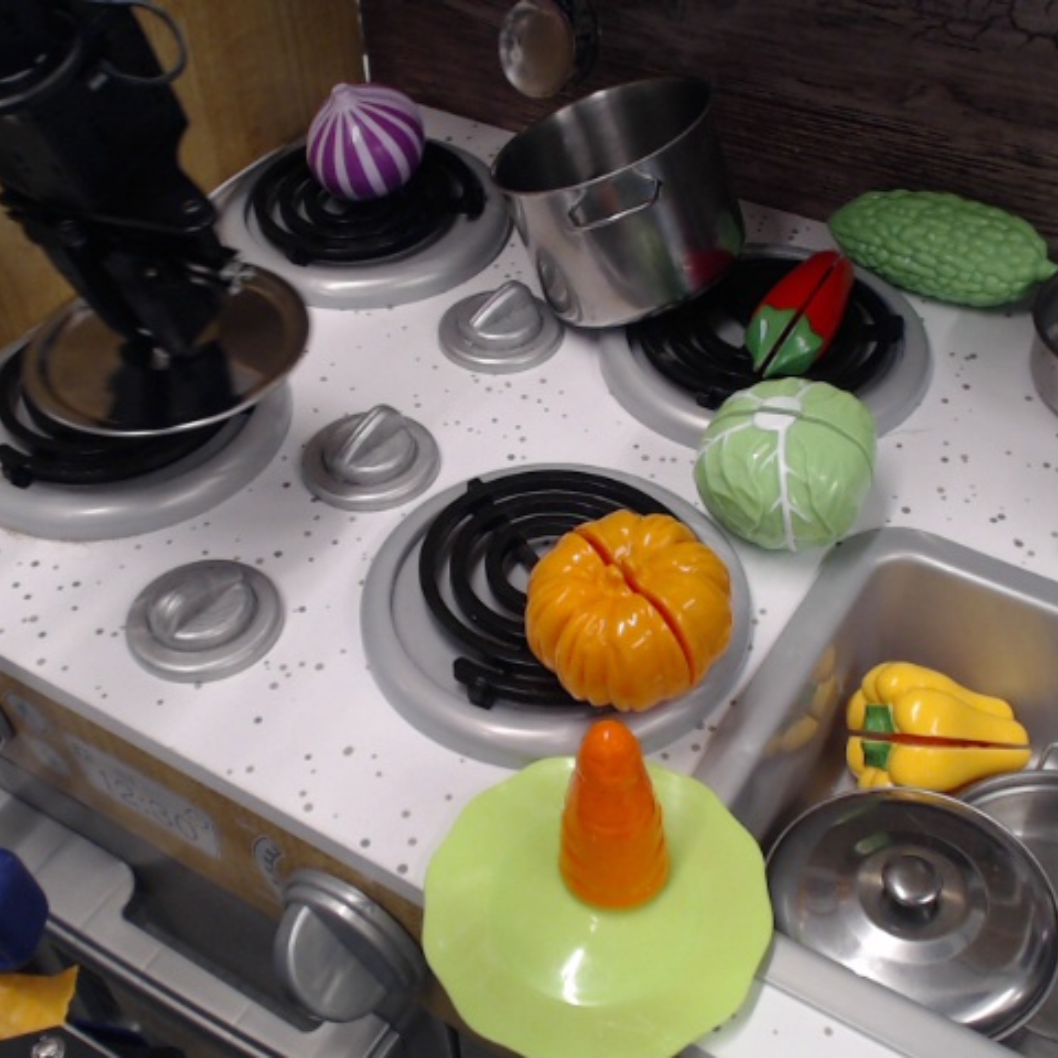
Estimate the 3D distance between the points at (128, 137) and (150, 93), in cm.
1.5
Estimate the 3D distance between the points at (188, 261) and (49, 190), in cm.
4.6
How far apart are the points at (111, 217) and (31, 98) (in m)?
0.04
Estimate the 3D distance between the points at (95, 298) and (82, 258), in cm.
1.6
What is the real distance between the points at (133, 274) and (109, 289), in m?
0.04
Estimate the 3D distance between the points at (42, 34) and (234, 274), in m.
0.08
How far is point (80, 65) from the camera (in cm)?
37.3
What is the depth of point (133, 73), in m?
0.40
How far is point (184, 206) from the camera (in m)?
0.40
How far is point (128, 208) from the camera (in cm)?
40.1
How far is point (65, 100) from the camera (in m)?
0.38
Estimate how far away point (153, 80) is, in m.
0.40
